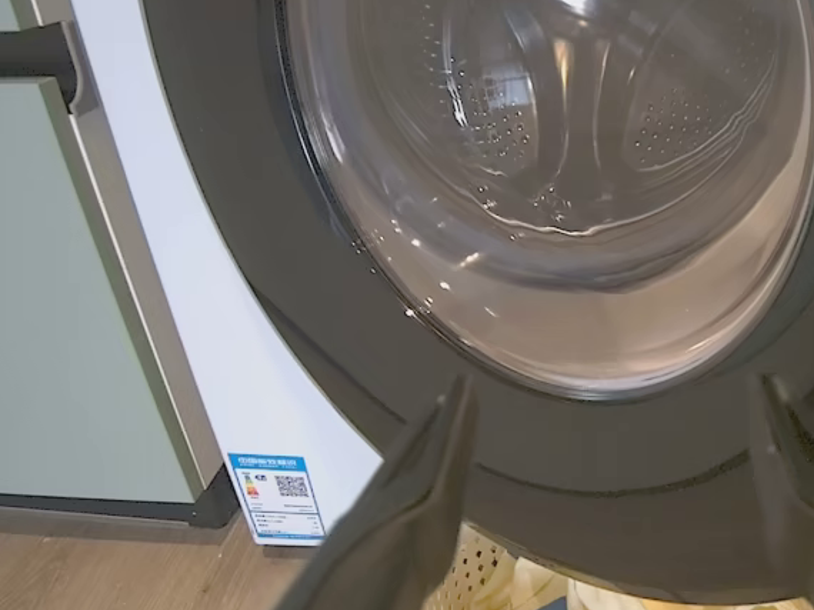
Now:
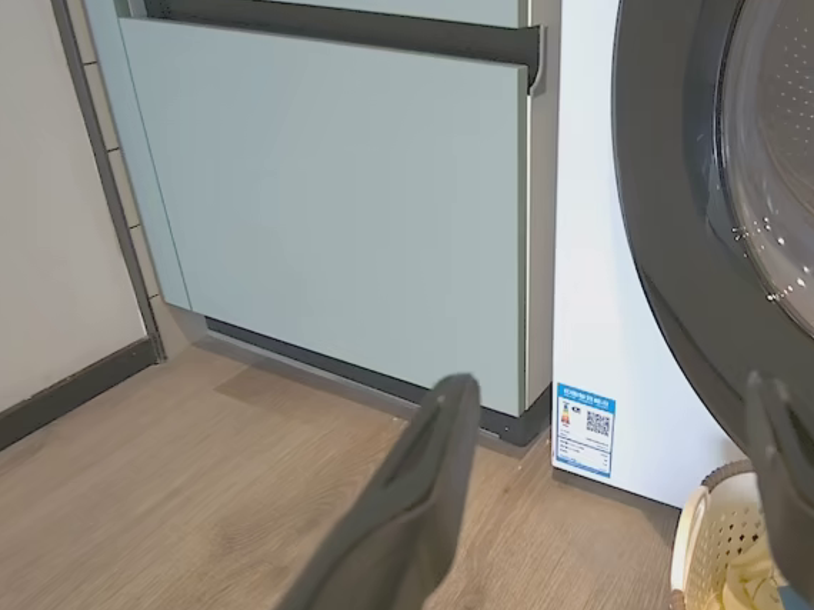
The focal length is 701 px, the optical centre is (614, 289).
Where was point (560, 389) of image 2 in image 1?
[234, 459]
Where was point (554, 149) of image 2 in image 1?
[132, 177]
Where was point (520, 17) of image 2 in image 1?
[21, 16]
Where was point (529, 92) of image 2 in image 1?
[69, 109]
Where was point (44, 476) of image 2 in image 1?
out of view
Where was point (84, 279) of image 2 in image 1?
out of view
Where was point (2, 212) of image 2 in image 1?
out of view
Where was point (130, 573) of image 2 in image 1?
out of view
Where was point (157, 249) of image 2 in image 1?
out of view
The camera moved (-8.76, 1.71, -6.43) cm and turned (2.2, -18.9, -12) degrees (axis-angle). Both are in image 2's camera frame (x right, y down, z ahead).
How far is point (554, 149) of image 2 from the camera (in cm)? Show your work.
In image 1: (132, 177)
Lens distortion: too large to triangulate
Depth by eye ≈ 62.1 cm
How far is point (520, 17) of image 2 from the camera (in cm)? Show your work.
In image 1: (21, 16)
Lens distortion: too large to triangulate
Depth by eye ≈ 55.4 cm
